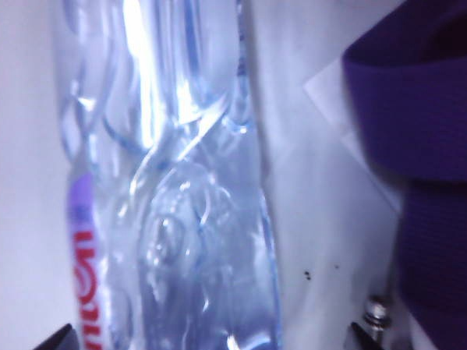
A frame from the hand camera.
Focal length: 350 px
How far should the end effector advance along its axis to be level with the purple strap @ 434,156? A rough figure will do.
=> Close to 1 inch.
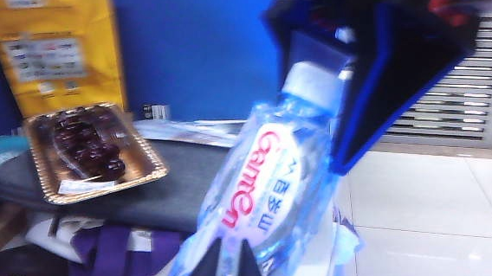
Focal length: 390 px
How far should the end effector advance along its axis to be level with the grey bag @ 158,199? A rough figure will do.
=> Close to 12 inches.
